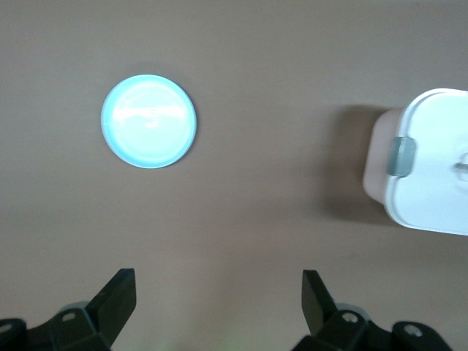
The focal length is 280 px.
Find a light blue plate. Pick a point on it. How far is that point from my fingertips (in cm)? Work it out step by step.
Where the fingertips would meet: at (218, 285), depth ≈ 16.4 cm
Light blue plate: at (148, 117), depth ≈ 57.4 cm
Ahead = object depth - fingertip depth = 57.4 - 16.4 = 41.0 cm
Right of the fingertips ≈ -16.7 cm
Down from the fingertips ≈ -18.7 cm
Distance = √(ahead² + right² + down²) = √(41.0² + (-16.7)² + (-18.7)²) = 48.1 cm
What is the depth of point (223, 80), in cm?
57.7
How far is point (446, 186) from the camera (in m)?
0.47
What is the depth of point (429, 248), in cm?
66.1
